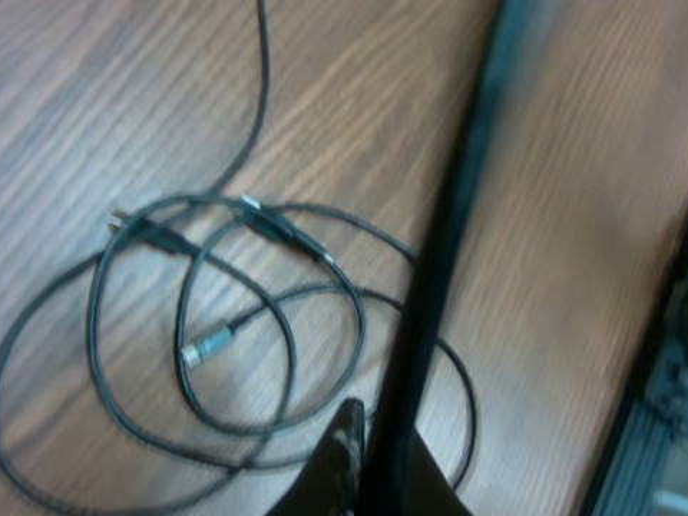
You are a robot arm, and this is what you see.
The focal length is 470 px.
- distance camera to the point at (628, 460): 37.0 cm
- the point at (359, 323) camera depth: 31.3 cm
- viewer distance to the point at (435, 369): 33.2 cm
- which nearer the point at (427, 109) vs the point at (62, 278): The point at (62, 278)
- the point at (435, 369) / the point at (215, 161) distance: 20.4 cm
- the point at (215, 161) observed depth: 29.1 cm
